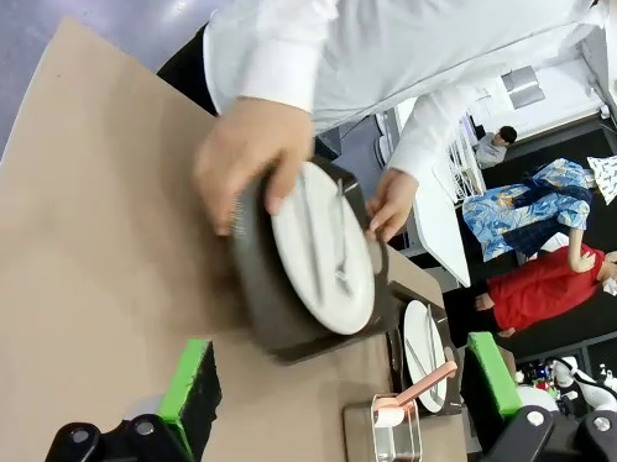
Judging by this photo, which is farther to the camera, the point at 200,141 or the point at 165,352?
the point at 200,141

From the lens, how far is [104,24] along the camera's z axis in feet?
4.913

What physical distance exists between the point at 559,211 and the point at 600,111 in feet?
10.307

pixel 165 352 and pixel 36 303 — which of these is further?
pixel 165 352

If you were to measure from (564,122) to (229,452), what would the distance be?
195.01 inches

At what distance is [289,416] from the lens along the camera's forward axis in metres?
0.531

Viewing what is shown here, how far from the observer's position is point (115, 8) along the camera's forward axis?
1.562 m

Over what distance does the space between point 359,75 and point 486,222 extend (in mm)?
1680

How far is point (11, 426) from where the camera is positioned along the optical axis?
0.829ft

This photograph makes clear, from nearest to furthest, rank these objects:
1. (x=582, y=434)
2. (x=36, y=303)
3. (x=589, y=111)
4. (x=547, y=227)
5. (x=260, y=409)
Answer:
1. (x=582, y=434)
2. (x=36, y=303)
3. (x=260, y=409)
4. (x=547, y=227)
5. (x=589, y=111)

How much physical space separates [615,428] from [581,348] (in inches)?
199.45

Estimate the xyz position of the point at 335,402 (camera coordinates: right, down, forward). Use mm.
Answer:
(38, 252, 627)

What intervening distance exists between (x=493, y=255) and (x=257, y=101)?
6.620ft

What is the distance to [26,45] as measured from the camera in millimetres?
1160

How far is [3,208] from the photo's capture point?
30.0 centimetres

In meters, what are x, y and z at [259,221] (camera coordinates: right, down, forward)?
(-0.049, -0.009, 0.441)

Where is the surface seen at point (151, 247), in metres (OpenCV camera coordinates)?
(-0.156, 0.017, 0.429)

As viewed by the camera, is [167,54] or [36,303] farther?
[167,54]

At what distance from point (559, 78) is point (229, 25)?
483.1 cm

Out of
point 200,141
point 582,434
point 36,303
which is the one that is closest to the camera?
point 582,434

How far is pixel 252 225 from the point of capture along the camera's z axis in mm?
434

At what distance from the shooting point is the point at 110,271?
14.96 inches

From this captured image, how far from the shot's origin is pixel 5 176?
307mm
